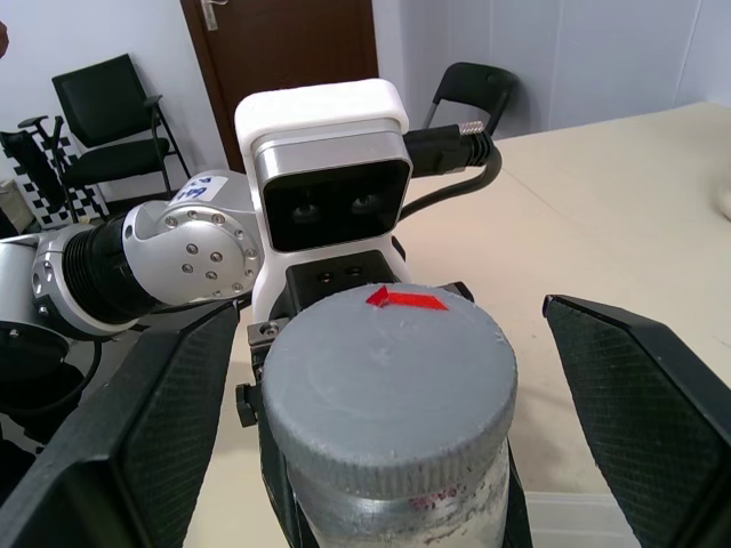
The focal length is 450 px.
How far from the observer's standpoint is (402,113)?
12.6 centimetres

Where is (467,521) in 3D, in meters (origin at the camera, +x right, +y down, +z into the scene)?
(0.020, 0.044, 0.078)

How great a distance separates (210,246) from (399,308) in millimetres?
154

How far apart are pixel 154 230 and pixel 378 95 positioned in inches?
5.92

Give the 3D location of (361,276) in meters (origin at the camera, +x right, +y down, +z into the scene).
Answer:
(0.002, 0.003, 0.154)

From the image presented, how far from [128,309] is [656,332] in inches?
9.87

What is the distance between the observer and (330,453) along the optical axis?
6.7 centimetres

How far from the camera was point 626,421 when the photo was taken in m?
0.073

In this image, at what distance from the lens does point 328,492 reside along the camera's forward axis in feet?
0.238

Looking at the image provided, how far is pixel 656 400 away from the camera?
67mm

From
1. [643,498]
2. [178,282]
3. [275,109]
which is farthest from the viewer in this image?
[178,282]

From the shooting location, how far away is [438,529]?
7.4 cm

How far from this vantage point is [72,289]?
9.38 inches

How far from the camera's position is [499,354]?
0.084 metres

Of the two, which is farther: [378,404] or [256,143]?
[256,143]

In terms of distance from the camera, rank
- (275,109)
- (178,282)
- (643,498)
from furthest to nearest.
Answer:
(178,282)
(275,109)
(643,498)

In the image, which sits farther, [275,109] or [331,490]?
[275,109]

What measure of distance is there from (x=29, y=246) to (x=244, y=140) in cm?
21.0

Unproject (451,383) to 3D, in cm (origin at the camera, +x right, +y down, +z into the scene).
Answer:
(1.7, 2.0, 7.7)

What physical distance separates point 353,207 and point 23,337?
21.5cm

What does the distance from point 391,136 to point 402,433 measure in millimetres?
83

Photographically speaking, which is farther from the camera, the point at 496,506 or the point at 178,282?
the point at 178,282

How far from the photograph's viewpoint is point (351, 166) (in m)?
0.121
